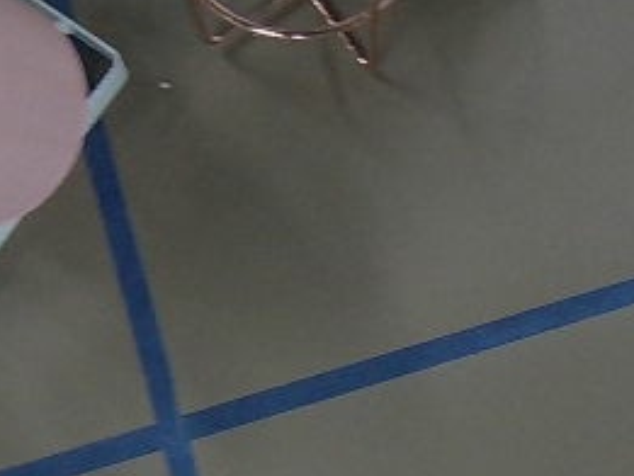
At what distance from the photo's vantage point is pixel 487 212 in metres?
0.424

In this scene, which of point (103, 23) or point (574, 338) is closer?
point (574, 338)

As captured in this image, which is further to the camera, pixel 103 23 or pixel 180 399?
pixel 103 23

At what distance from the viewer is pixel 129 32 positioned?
0.443 meters

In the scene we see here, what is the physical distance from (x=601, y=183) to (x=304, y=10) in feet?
0.430

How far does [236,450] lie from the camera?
16.16 inches

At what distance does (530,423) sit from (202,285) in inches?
5.16

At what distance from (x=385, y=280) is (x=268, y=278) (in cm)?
4.3

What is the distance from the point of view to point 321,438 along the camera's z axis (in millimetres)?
410

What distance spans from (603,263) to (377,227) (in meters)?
0.086

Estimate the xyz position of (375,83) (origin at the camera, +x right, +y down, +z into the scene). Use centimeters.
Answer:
(2.3, -5.9, 43.5)

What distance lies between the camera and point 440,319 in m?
0.417

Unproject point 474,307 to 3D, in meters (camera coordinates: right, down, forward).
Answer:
(0.059, 0.026, 0.417)

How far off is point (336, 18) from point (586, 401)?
0.174 meters

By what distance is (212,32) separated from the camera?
1.449 ft

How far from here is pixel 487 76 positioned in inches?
17.10

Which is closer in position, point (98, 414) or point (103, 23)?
point (98, 414)

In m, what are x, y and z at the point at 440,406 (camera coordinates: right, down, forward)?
(0.045, 0.062, 0.411)

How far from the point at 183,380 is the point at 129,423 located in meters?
0.024

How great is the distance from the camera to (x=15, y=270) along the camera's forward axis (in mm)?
426

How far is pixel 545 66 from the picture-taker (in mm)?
434
